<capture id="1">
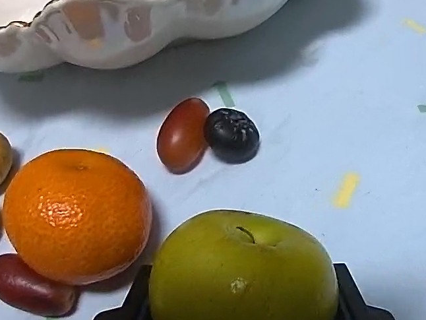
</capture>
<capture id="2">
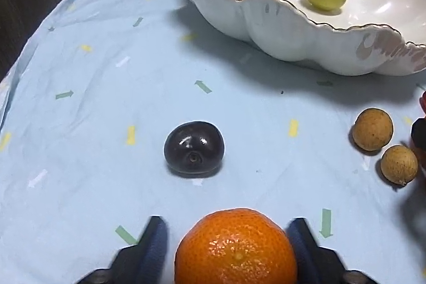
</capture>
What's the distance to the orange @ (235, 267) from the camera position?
Roughly 83 millimeters from the viewpoint.
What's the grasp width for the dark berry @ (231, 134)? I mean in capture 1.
Approximately 20 millimeters.
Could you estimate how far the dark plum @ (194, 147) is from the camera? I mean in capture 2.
Around 131 millimeters.
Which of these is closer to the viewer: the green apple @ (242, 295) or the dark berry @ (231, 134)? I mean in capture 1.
It's the green apple.
